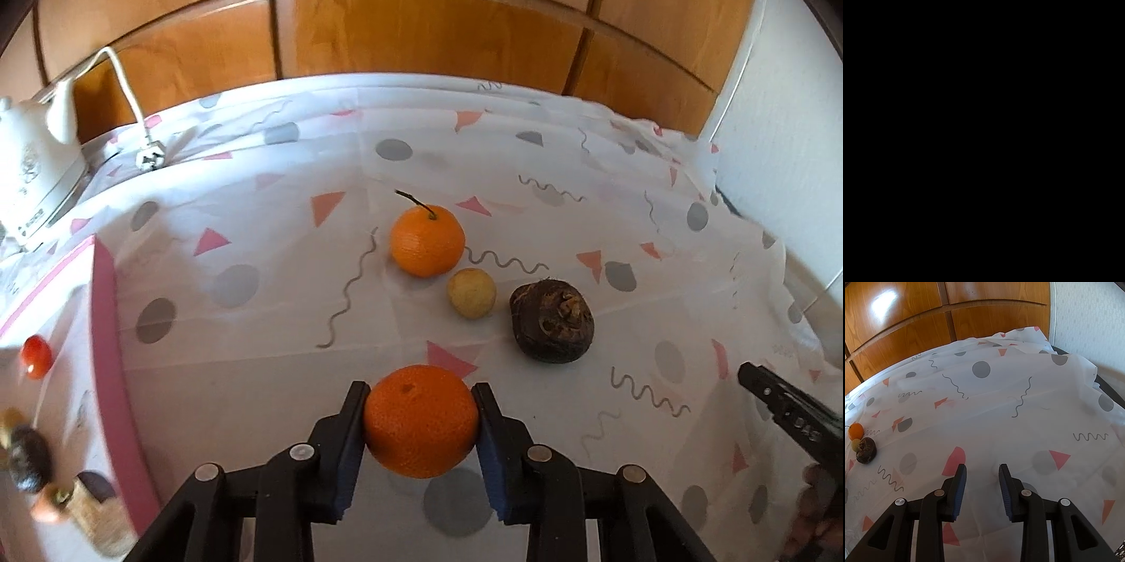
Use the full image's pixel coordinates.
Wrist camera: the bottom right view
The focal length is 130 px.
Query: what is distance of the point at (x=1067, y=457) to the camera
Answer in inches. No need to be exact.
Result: about 5 inches
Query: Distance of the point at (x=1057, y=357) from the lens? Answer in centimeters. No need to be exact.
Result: about 17 centimeters
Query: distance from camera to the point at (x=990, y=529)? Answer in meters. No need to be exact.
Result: about 0.09 meters
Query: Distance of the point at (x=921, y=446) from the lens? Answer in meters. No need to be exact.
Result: about 0.16 meters
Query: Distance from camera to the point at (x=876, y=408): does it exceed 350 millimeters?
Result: no
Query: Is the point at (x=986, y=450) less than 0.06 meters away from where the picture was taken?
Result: no
